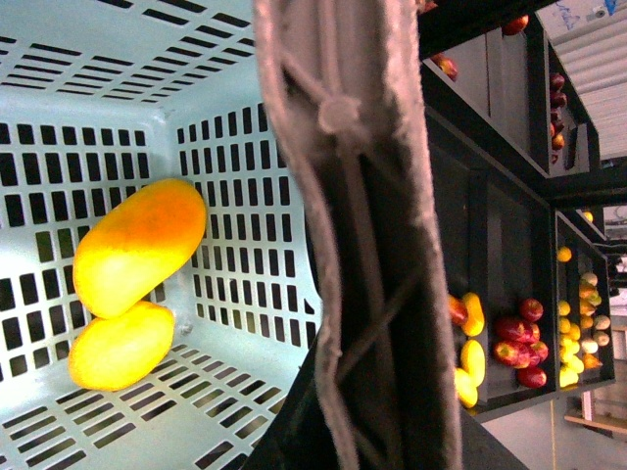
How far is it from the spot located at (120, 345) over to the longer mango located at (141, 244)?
approx 7.3 centimetres

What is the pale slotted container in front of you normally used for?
It is normally used for holding and carrying things such as fruit.

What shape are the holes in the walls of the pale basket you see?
Small rectangles

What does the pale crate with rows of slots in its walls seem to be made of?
Plastic

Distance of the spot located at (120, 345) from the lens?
Looks like 26.6 centimetres.

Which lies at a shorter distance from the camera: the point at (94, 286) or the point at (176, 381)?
The point at (94, 286) is closest.

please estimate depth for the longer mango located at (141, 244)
Around 25.6 centimetres.

